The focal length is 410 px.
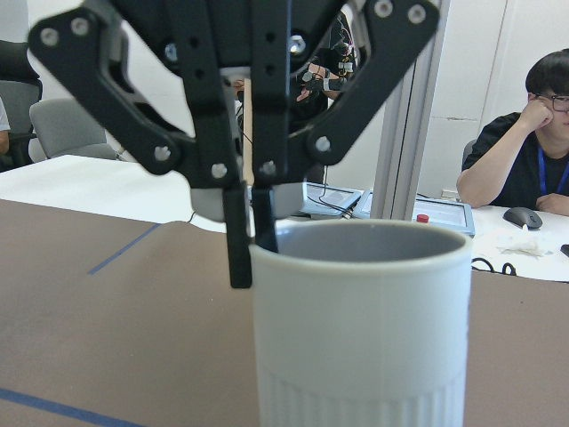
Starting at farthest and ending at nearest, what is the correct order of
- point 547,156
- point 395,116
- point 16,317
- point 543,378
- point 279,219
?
1. point 547,156
2. point 395,116
3. point 16,317
4. point 543,378
5. point 279,219

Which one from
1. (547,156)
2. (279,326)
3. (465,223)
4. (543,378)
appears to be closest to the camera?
(279,326)

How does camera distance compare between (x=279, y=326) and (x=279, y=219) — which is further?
(x=279, y=219)

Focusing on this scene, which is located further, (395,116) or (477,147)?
(477,147)

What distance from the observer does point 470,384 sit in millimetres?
412

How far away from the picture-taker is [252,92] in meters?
0.125

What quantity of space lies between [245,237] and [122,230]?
62.8cm

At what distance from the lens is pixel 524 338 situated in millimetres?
486

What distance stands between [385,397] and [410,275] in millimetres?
36

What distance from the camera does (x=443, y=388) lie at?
117 millimetres

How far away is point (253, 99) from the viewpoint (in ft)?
0.413

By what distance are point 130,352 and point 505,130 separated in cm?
129.9

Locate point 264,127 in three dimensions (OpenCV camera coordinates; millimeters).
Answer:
(-7, -27, 129)

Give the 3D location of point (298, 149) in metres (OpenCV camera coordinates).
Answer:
(0.004, -0.020, 0.135)

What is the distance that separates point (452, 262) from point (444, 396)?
4.0 centimetres

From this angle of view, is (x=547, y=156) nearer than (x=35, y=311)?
No

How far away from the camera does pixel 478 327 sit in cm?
50.2

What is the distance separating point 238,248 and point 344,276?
0.046 metres

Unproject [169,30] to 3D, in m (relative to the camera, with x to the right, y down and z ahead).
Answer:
(-0.035, -0.054, 0.122)

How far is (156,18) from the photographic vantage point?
0.121 m

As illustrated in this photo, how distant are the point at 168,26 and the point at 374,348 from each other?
0.109 metres

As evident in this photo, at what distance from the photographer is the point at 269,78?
0.123 metres

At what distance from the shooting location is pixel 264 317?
12.8 cm
